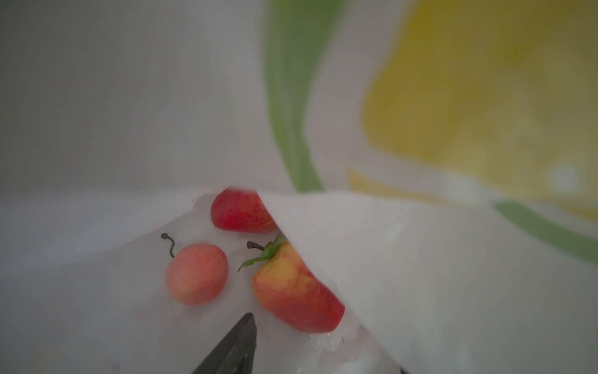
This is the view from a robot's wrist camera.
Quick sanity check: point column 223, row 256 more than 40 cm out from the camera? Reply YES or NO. NO
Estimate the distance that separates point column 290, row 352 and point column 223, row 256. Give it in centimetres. 8.5
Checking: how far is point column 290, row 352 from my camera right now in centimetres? 15.6
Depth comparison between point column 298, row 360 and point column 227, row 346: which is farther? point column 298, row 360
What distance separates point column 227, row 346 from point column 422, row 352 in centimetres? 6.4
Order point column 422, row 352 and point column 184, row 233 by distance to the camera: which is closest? point column 422, row 352
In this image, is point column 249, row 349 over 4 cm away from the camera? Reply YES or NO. YES
